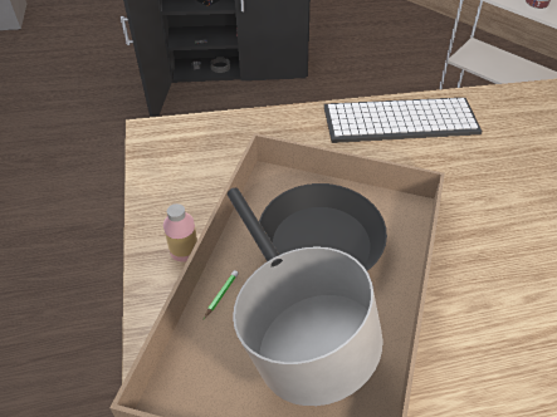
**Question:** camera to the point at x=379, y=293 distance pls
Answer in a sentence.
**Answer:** It's roughly 39.9 in from the lens.

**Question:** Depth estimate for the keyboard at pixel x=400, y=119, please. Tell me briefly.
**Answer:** About 51.6 in from the camera.

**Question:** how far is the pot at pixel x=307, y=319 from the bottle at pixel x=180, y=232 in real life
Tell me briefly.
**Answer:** Just about 10.7 in.

